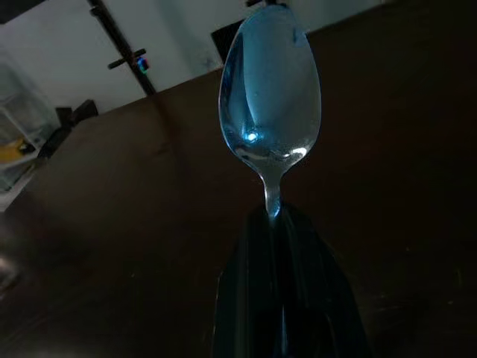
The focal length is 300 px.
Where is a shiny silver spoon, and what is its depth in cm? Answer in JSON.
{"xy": [270, 97], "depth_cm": 11.6}
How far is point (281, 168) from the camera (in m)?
0.118
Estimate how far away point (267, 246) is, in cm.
8.0
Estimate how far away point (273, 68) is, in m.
0.117
